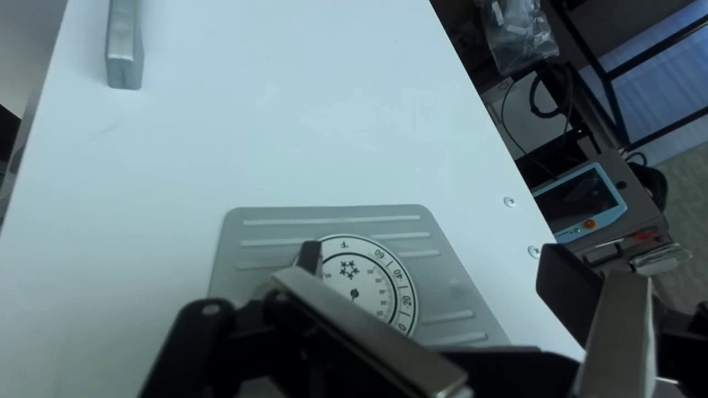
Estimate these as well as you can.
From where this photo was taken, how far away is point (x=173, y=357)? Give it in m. 0.084 meters
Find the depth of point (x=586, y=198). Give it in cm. 161.0 centimeters
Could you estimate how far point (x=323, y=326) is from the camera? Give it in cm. 9.1 centimeters
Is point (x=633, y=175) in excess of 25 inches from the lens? yes
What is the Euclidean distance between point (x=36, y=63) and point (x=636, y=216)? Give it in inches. 74.5 inches
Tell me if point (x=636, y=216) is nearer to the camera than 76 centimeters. no
